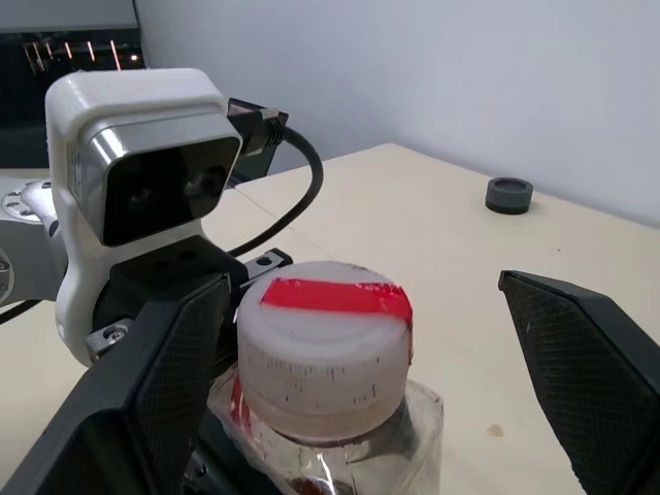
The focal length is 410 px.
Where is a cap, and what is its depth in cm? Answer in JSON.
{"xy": [326, 325], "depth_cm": 8.9}
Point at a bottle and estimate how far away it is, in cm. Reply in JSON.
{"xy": [320, 404], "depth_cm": 8.4}
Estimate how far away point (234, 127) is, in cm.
13.4
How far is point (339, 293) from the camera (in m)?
0.097
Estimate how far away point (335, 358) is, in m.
0.082
